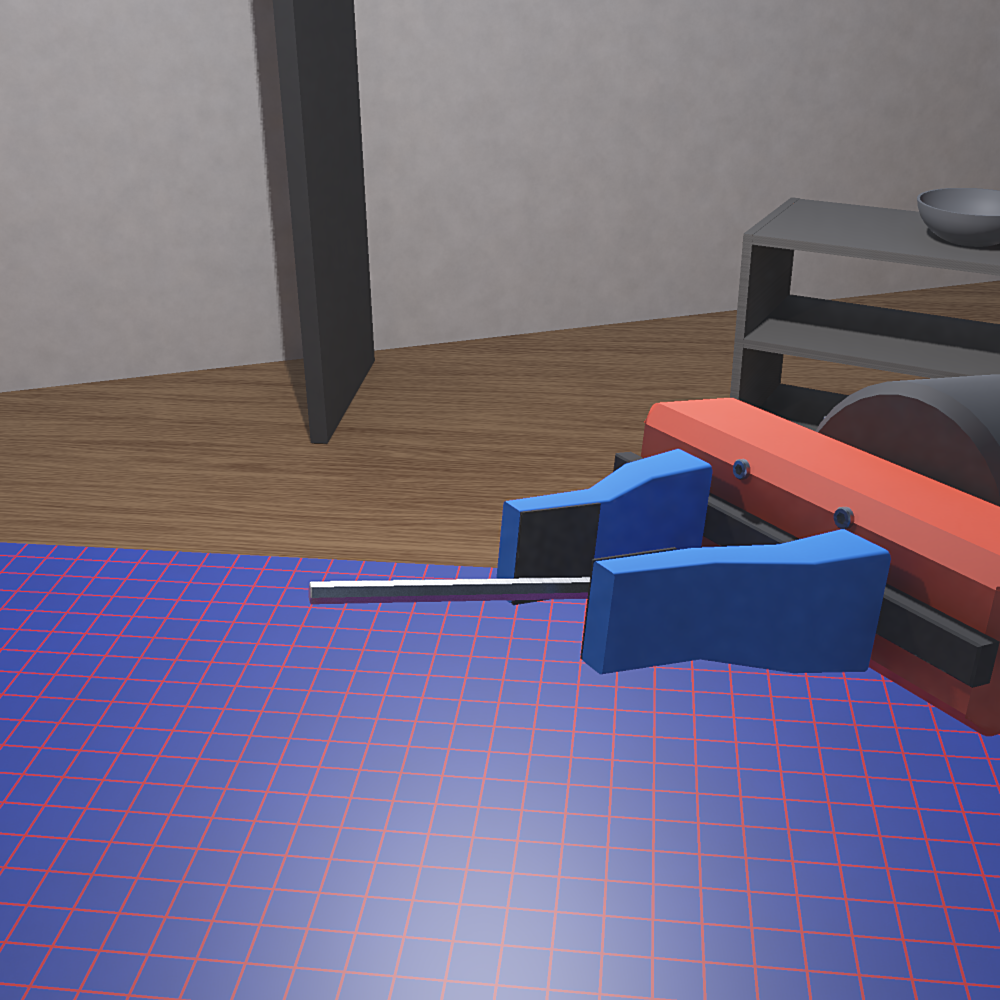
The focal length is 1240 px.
<question>How much distance separates the camera from the point at [996, 477]?
(1) 0.277 m
(2) 0.152 m</question>
<answer>(1)</answer>
<question>Please tell me the depth of the point at [697, 394] as seen from the camera.
(1) 4.594 m
(2) 2.885 m</question>
<answer>(2)</answer>
<question>Is the point at [687, 413] more than 0.2 m from where the picture was taken?
(1) No
(2) Yes</question>
<answer>(2)</answer>
<question>depth of the point at [981, 453]
(1) 0.548 m
(2) 0.767 m
(3) 0.279 m
(4) 0.391 m</question>
<answer>(3)</answer>
<question>Along the viewing direction, how far away is the point at [190, 943]?
(1) 0.505 m
(2) 0.244 m</question>
<answer>(1)</answer>
<question>i need the depth for the point at [871, 225]
(1) 2.437 m
(2) 1.576 m
(3) 3.767 m
(4) 1.020 m</question>
<answer>(2)</answer>
